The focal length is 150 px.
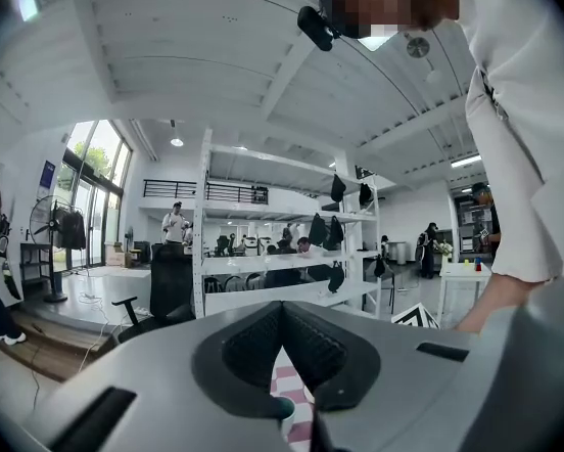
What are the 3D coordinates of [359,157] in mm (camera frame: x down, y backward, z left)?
(-1306, -2617, -1473)

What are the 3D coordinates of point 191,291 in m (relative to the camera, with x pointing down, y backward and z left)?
(0.619, -1.272, 0.849)

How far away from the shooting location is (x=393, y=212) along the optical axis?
467.0 centimetres

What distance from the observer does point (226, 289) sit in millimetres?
1953

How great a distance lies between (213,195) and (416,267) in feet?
28.890

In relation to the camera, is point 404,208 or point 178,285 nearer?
point 178,285

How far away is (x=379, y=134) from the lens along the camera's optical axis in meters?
2.141

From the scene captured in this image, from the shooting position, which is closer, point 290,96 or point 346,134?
point 290,96

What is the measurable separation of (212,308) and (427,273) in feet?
16.857

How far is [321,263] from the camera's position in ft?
4.216

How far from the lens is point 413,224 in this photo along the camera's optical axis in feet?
13.555

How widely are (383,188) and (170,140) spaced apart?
8253 mm

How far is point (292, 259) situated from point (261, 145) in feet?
21.020

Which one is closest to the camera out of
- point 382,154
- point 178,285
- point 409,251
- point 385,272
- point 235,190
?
point 178,285

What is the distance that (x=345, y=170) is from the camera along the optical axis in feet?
7.634

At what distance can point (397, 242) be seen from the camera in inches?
170.44

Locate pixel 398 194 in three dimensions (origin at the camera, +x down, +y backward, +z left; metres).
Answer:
(-1.074, -4.479, -4.025)

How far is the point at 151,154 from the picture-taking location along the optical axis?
5347mm

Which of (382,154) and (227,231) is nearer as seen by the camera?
(382,154)

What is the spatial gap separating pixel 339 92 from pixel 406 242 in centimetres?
504.7

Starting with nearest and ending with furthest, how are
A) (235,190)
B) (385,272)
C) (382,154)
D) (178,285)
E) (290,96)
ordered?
1. (178,285)
2. (290,96)
3. (385,272)
4. (382,154)
5. (235,190)

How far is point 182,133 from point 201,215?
6.074m

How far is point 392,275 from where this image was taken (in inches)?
81.97
